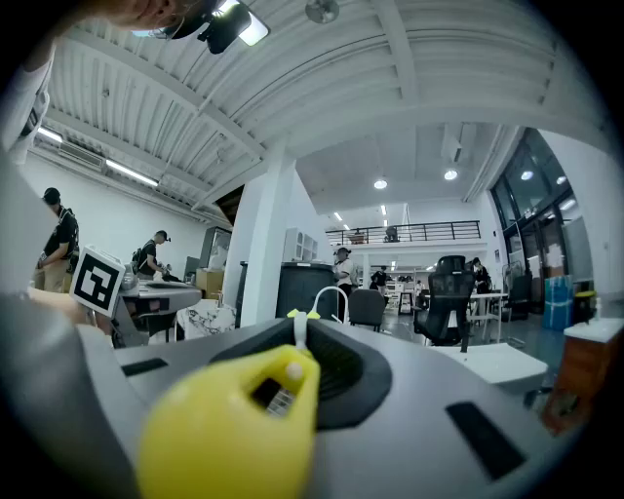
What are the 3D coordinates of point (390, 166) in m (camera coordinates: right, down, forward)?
(3.017, -2.887, 4.349)

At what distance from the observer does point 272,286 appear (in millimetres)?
1306

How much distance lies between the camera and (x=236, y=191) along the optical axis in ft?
8.549

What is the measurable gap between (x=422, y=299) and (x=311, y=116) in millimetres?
6066

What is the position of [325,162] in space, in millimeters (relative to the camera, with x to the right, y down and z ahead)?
(713, -3004, 4684)

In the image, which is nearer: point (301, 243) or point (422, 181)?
point (301, 243)

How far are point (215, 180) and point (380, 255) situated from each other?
660.2 cm

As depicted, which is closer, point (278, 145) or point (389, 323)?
point (278, 145)

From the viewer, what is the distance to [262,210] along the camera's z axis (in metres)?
1.399

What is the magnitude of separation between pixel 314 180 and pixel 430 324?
5.723 m

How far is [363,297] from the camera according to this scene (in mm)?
1572

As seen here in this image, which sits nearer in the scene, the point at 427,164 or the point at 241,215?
the point at 241,215

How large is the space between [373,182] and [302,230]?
4.145 metres

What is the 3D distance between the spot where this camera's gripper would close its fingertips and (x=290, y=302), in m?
1.337

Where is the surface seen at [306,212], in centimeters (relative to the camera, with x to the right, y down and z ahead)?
(4.3, -83.4, 342.3)

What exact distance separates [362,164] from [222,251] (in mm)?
5032

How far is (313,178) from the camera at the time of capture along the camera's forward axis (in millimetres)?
5479

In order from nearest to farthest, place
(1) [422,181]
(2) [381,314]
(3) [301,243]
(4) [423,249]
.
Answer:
1. (2) [381,314]
2. (3) [301,243]
3. (1) [422,181]
4. (4) [423,249]

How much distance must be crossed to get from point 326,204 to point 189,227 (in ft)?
18.165

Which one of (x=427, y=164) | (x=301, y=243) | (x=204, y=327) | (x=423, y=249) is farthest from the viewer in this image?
(x=423, y=249)

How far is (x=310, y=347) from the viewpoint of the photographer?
0.304ft

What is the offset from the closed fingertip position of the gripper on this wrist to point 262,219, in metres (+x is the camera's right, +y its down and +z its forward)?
(-0.395, -0.324, 1.257)

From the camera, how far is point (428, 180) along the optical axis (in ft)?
14.471

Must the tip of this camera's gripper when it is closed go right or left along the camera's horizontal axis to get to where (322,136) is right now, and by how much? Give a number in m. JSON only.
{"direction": "right", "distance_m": 0.199}

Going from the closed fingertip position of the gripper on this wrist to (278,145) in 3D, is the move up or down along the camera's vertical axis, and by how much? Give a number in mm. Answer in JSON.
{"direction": "up", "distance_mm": 1339}

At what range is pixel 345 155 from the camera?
4292 millimetres

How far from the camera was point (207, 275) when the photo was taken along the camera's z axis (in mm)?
1748
